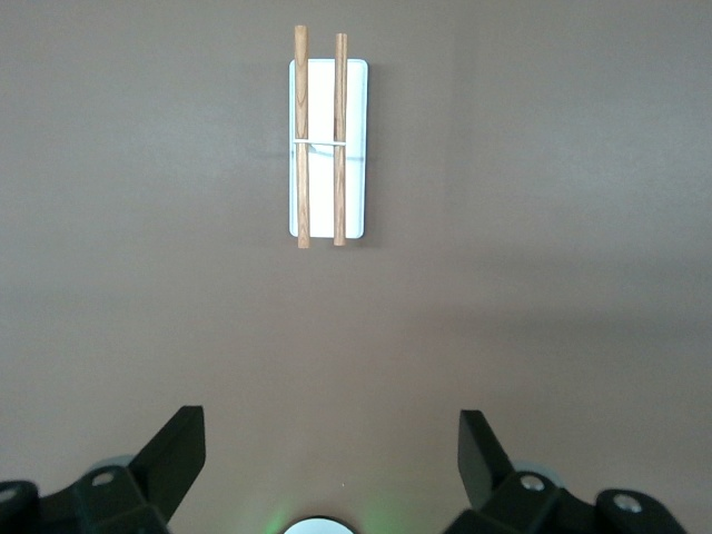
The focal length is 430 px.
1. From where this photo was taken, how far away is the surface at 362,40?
About 57.6 cm from the camera.
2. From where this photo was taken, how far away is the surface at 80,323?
About 66.7 cm from the camera.
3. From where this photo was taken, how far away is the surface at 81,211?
About 63.6 cm from the camera.
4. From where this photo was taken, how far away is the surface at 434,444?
About 67.6 cm from the camera.
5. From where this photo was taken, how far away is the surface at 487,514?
About 9.2 cm from the camera.
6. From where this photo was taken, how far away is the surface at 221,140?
About 60.8 cm from the camera.
